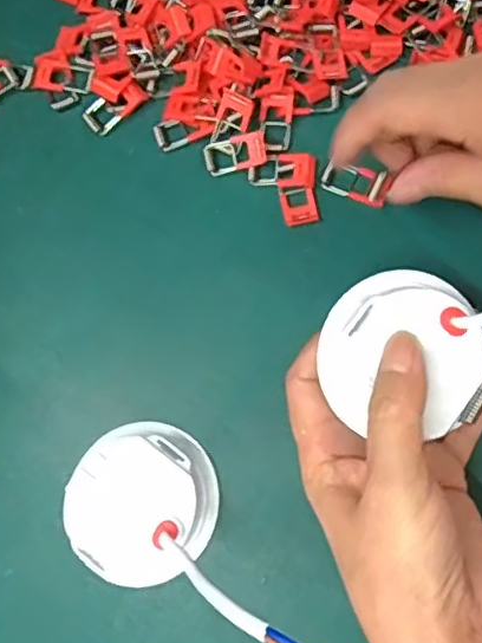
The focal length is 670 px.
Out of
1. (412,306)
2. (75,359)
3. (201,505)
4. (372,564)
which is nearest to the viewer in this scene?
(372,564)

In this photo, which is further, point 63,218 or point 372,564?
point 63,218

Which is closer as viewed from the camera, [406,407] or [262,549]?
[406,407]

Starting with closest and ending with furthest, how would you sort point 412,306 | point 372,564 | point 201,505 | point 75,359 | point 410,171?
1. point 372,564
2. point 412,306
3. point 410,171
4. point 201,505
5. point 75,359

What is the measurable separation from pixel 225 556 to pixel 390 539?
0.121 m

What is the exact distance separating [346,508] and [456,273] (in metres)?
0.145

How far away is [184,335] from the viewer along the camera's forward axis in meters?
0.361

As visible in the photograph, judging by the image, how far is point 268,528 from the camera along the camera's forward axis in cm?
33.8

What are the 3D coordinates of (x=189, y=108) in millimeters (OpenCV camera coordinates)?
(-29, -120, 371)

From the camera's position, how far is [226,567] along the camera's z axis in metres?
0.331

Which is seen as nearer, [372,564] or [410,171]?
[372,564]

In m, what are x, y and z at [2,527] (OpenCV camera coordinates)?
(-0.115, 0.099, 0.356)

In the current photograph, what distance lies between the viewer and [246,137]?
0.359 meters

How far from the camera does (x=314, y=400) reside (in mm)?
280

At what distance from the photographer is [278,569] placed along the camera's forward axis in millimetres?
331

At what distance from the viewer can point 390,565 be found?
233 millimetres

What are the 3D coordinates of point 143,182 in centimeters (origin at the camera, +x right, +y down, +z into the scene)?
(-5.4, -7.8, 37.5)

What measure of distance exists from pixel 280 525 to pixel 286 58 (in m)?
0.252

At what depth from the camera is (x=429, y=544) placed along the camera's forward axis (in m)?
0.231

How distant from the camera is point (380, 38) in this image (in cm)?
36.0

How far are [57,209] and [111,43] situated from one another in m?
0.102

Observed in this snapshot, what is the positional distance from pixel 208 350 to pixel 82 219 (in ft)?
0.335

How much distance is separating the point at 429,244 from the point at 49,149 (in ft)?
0.722
